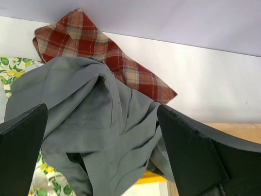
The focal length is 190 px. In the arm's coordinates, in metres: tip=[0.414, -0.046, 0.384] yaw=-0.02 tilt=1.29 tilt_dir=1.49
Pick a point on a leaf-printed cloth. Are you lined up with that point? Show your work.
Leaf-printed cloth: pixel (4, 66)
Going straight down, the gripper lands at: (83, 135)
Error right in the image: about -0.194 m
Error up in the image: about 0.183 m
Image right, in the arm's axes = (cos(yaw), sin(yaw)) = (cos(-0.02), sin(-0.02)) = (1.000, -0.020)
Image up, in the arm's axes = (-sin(yaw), cos(yaw)) = (0.020, 1.000)
Move = error right * image right + error up * image up = -0.194 * (1.000, -0.020) + 0.183 * (0.020, 1.000) = (-0.190, 0.187) m
New position = tip + move = (0.414, -0.046) + (-0.190, 0.187) = (0.224, 0.141) m
Distance to move = sqrt((-0.190)^2 + 0.187^2) = 0.267 m
Lined up (within 0.02 m)? 0.267 >= 0.02, so no
